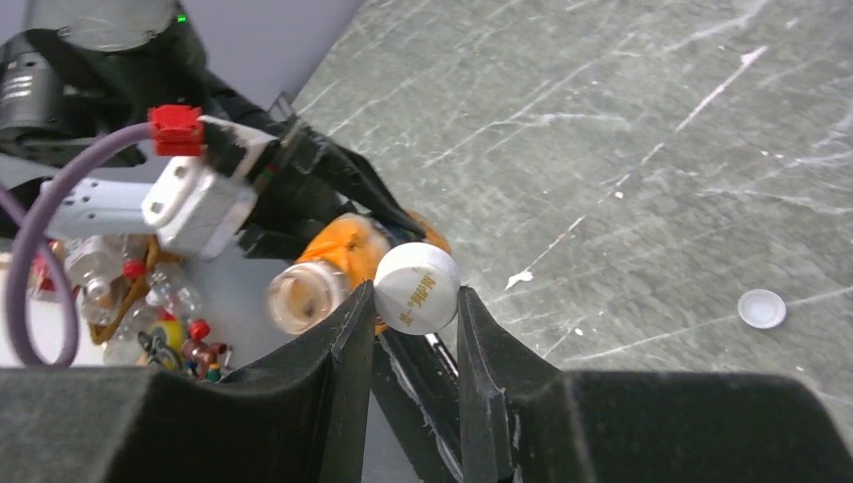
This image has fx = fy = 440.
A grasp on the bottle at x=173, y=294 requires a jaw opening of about 0.07 metres.
